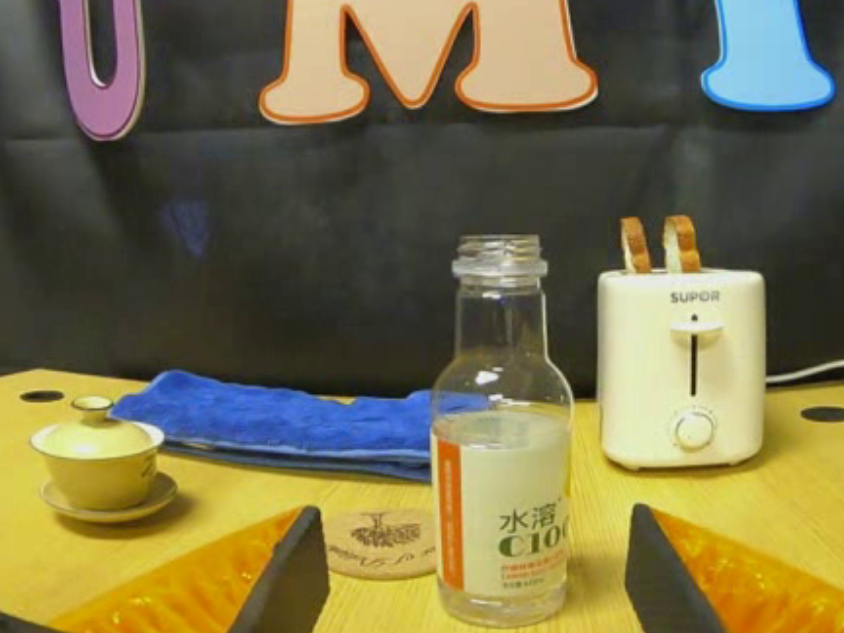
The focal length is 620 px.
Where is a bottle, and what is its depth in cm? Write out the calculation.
Pixel: (495, 395)
Edge pixels: (432, 430), (569, 430)
Apparent size = 569 - 432 = 137 px
True size ≈ 5.8 cm
Depth = focal length · true size / apparent size = 620 · 5.8 / 137 = 26.2 cm
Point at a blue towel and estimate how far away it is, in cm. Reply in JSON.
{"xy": [225, 421], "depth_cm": 46.6}
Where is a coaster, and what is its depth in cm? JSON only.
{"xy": [381, 548], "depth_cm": 33.5}
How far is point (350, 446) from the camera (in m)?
0.455
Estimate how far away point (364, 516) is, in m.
0.381
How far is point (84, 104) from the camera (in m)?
0.669
